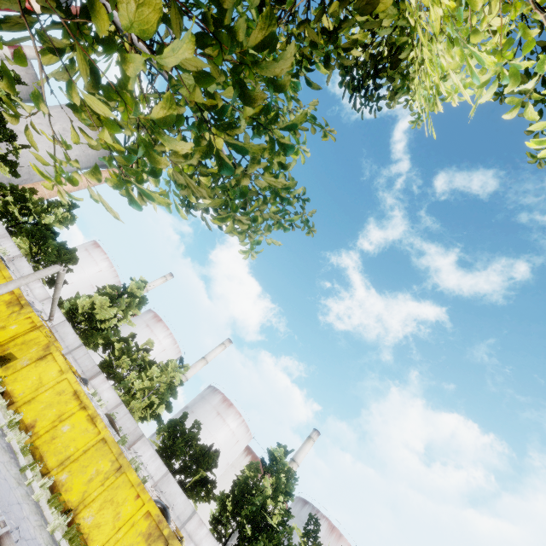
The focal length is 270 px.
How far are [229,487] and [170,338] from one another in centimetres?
4642

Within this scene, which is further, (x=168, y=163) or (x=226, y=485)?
(x=226, y=485)

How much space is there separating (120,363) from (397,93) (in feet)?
94.4

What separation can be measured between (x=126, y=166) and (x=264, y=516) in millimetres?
24325

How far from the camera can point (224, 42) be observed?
5.03 feet

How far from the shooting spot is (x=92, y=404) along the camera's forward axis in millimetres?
13250

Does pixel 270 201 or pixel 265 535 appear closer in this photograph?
pixel 270 201

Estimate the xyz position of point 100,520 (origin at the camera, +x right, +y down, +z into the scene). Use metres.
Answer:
(-6.91, 9.91, 10.91)

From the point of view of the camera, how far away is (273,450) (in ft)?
75.3

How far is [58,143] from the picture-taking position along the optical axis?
1977mm

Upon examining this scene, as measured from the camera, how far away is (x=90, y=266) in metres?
61.2

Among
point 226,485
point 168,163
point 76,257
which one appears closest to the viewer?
point 168,163

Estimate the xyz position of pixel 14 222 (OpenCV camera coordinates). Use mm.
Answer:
(-29950, -5872, 31578)

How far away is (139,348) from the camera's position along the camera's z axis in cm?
2728

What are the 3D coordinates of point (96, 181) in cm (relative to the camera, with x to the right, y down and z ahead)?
(-135, -70, 209)

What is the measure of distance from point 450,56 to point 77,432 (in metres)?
17.1

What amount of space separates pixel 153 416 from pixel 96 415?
29.1 ft

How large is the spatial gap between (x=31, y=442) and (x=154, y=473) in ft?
28.5

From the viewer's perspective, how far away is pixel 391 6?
11.2ft

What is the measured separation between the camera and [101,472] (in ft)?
38.8

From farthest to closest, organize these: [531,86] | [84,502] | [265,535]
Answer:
[265,535], [84,502], [531,86]

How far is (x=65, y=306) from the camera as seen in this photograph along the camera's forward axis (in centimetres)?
2595

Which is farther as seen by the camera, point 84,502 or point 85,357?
point 85,357
